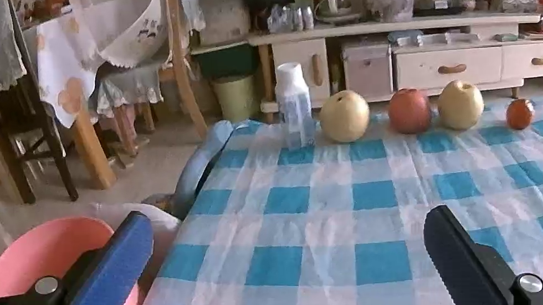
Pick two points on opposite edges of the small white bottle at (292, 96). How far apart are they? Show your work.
Physical size ≈ 13.6 cm
Opposite edges: (286, 63), (303, 146)
Apparent size = √((303 - 286)² + (146 - 63)²) = 85 px
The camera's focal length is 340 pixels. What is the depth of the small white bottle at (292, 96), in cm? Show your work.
Depth = focal length · physical size / apparent size = 340 · 13.6 / 85 = 54.4 cm
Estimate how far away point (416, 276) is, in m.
0.285
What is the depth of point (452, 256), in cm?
8.7
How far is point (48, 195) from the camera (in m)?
1.357
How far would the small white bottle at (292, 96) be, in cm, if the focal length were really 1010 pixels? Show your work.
Depth = focal length · physical size / apparent size = 1010 · 13.6 / 85 = 161.6 cm
